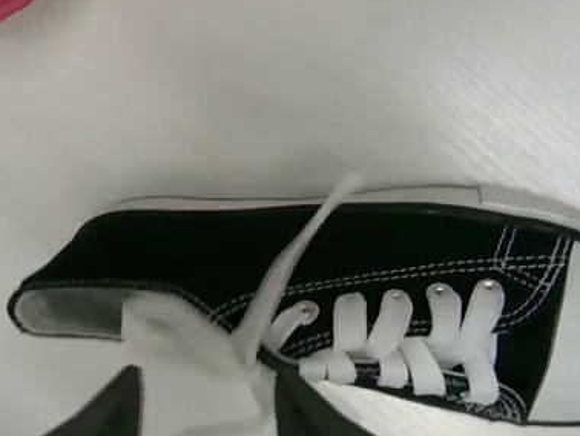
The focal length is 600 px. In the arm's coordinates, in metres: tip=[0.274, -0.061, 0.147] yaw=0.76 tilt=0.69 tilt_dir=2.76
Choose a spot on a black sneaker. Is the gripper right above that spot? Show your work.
Black sneaker: pixel (493, 303)
Spot straight below the gripper: (268, 315)
Offset right in the image ≈ 0.074 m
Offset up in the image ≈ 0.003 m
Image right, in the arm's axes = (cos(yaw), sin(yaw)) = (cos(0.76), sin(0.76)) = (0.725, 0.689)
Image up, in the arm's axes = (-sin(yaw), cos(yaw)) = (-0.689, 0.725)
Move = offset right × image right + offset up × image up = 0.074 × (0.725, 0.689) + 0.003 × (-0.689, 0.725) = (0.052, 0.053) m
Goal = tip + move = (0.274, -0.061) + (0.052, 0.053) = (0.326, -0.008) m
Length of the move = √(0.052² + 0.053²) = 0.074 m
Lined up (within 0.02 m)? 0.074 ≥ 0.02, so no
